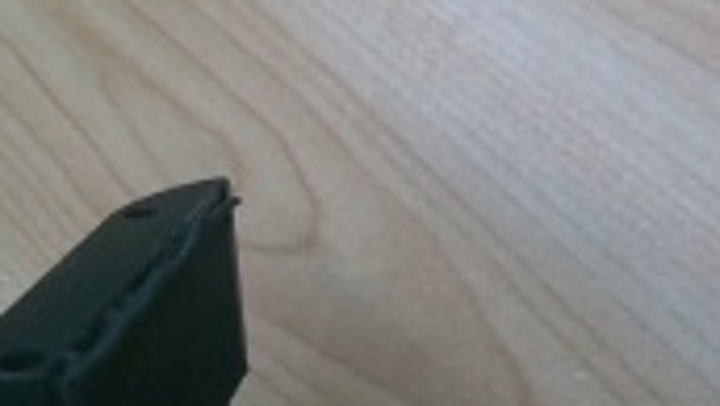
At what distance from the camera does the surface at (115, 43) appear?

0.16 m.

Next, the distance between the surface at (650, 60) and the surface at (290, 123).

0.06 m.

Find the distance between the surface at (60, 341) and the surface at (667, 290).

0.08 m.

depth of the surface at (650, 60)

0.14 m.

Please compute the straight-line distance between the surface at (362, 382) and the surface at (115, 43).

0.07 m.

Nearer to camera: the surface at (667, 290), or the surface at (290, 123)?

The surface at (667, 290).

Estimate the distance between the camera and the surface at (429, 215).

0.13 m.

